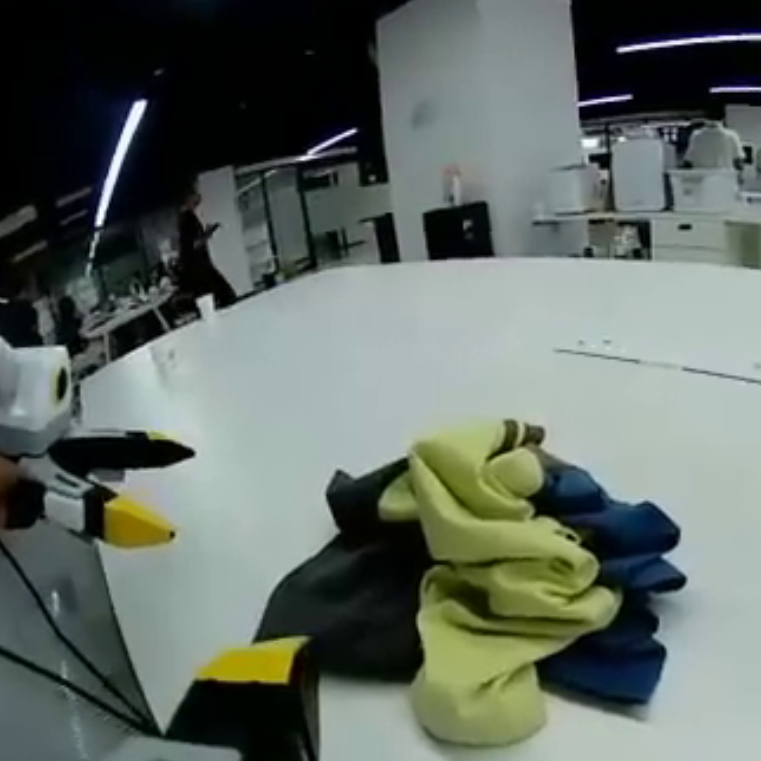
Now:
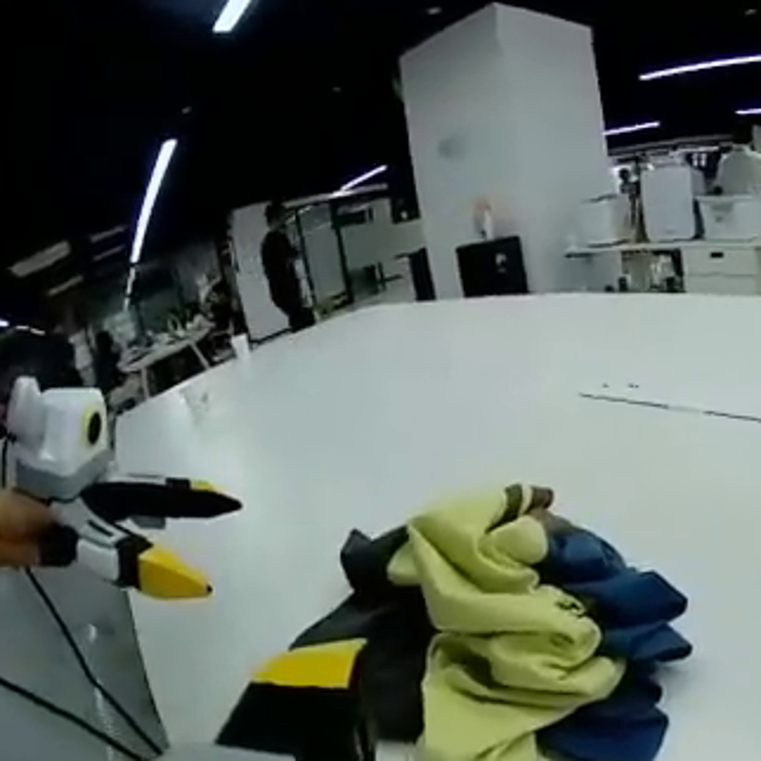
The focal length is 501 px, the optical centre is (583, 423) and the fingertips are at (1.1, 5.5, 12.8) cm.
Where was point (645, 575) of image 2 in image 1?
[640, 506]
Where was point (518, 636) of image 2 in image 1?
[520, 563]
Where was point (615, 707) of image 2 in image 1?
[615, 637]
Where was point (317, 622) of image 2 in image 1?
[300, 566]
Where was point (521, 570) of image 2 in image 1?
[516, 501]
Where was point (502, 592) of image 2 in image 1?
[502, 520]
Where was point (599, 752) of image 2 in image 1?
[600, 682]
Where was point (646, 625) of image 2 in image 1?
[642, 555]
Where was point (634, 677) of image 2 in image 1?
[632, 606]
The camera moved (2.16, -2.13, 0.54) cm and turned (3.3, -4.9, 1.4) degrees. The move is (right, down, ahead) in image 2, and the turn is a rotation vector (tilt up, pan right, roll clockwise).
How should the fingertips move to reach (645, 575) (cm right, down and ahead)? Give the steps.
Match in image 1: (640, 506)
Lens distortion: small
Corrected for the turn = (640, 506) rotated by (-3.3, 4.9, -1.4) degrees = (687, 535)
Disparity in x = 687 - 645 = 42 px
Pixels from centre = 687 - 583 = 104 px
Depth = (focal length * move right - pixels from centre * move ahead) / disparity = (501 * 2.16 - 104 * 0.54) / 42 = (1082.16 - 56.16) / 42 = 1026 / 42 = 24.4 cm
Right of the camera: about 3.1 cm
Down from the camera: about 7.7 cm
From the fingertips = (right, down, depth) - fingertips = (3.1, 7.7, 24.4) - (1.1, 5.5, 12.8) = (2.0, 2.2, 11.6) cm
Is that point where the fingertips would close? no
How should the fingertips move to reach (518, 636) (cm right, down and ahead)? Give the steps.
Match in image 1: (520, 563)
Lens distortion: large, but it mostly cancels out here
Corrected for the turn = (520, 563) rotated by (-3.3, 4.9, -1.4) degrees = (566, 595)
Disparity in x = 566 - 518 = 48 px
Pixels from centre = 566 - 583 = -17 px
Depth = (focal length * move right - pixels from centre * move ahead) / disparity = (501 * 2.16 - (-17) * 0.54) / 48 = (1082.16 - (-9.18)) / 48 = 1091.34 / 48 = 22.7 cm
Right of the camera: about -3.2 cm
Down from the camera: about 10.4 cm
From the fingertips = (right, down, depth) - fingertips = (-3.2, 10.4, 22.7) - (1.1, 5.5, 12.8) = (-4.3, 4.9, 9.9) cm
Is that point where the fingertips would close? no
